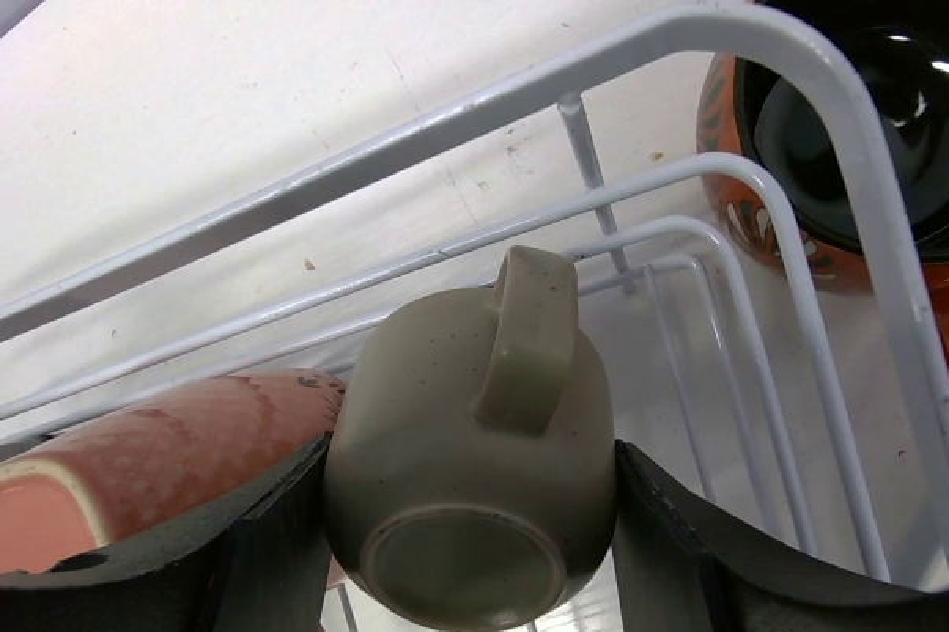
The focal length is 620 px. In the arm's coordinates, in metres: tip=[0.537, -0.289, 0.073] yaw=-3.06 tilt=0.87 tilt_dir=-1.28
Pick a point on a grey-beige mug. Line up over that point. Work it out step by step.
Grey-beige mug: at (469, 467)
Where the gripper would land: (477, 454)
Error right in the picture ≈ 0.011 m
Error up in the picture ≈ 0.005 m, after correcting for the viewing angle (in raw pixels, the point is below the landing spot)
Picture right, in the arm's axes = (cos(yaw), sin(yaw)) = (cos(-3.06), sin(-3.06)) = (-0.997, -0.082)
Picture up, in the arm's axes = (-sin(yaw), cos(yaw)) = (0.082, -0.997)
Move = error right × picture right + error up × picture up = 0.011 × (-0.997, -0.082) + 0.005 × (0.082, -0.997) = (-0.011, -0.006) m
New position = tip + move = (0.537, -0.289) + (-0.011, -0.006) = (0.526, -0.295) m
Distance to move = √((-0.011)² + (-0.006)²) = 0.013 m
Lined up to begin with (within 0.02 m)? 0.013 < 0.02, so yes
